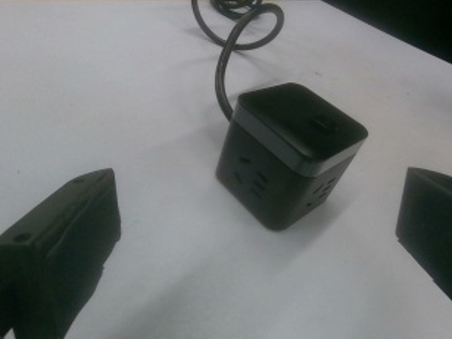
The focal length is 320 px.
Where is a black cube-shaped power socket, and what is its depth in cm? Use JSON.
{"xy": [295, 139], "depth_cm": 15.3}
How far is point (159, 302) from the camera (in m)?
0.14
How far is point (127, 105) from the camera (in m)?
0.24
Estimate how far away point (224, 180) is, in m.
0.20
